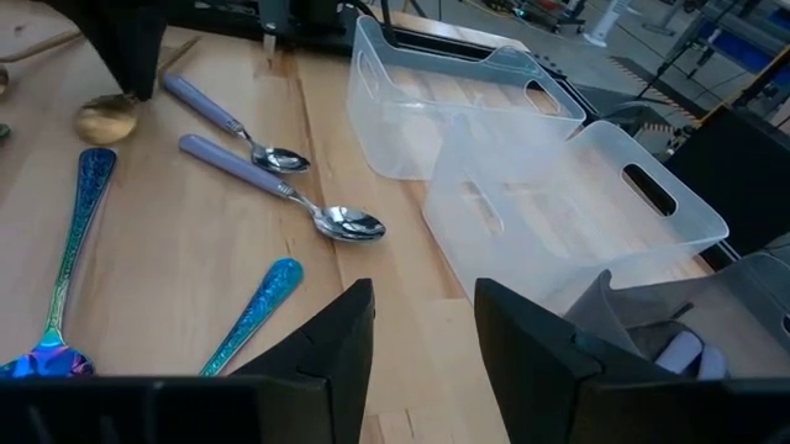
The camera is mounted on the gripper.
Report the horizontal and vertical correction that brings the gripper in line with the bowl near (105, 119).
207 mm left, 28 mm up
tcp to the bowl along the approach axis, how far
181 mm
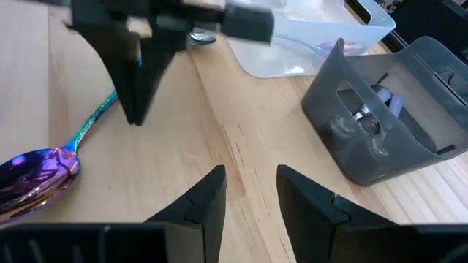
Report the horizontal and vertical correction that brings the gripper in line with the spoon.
138 mm left, 23 mm down
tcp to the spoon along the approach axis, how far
35 mm
